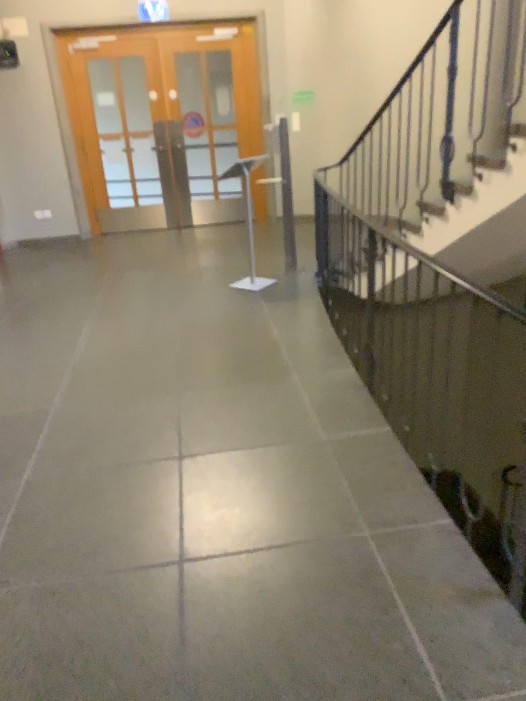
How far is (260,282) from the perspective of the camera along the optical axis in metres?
4.99

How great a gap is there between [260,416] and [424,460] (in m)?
0.90

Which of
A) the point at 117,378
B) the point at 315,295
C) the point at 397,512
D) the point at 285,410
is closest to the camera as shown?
the point at 397,512

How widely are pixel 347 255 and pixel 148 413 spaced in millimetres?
1437

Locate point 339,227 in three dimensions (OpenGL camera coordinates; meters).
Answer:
(0.45, 0.67, -3.36)

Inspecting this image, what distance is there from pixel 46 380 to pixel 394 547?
92.8 inches

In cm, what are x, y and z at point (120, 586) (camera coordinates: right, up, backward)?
(-48, -82, -196)

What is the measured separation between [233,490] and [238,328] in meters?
1.83

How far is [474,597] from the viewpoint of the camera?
1.82 meters

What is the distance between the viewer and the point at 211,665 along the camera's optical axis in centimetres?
166

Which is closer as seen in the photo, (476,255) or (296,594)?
(296,594)

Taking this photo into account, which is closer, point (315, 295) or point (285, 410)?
point (285, 410)

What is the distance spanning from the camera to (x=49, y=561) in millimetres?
2082

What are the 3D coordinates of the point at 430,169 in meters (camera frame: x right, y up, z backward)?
(1.08, 1.11, -3.71)

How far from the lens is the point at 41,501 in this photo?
2420mm

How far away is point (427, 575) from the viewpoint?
6.27ft

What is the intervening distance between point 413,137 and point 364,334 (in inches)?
58.7

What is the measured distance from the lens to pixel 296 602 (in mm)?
1844

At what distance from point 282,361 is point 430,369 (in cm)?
141

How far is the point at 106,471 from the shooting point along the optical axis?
2.59m

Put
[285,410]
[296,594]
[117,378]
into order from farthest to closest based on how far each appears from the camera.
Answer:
[117,378] → [285,410] → [296,594]

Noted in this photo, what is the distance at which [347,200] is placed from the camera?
4492 millimetres

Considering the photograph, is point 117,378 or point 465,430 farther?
point 117,378
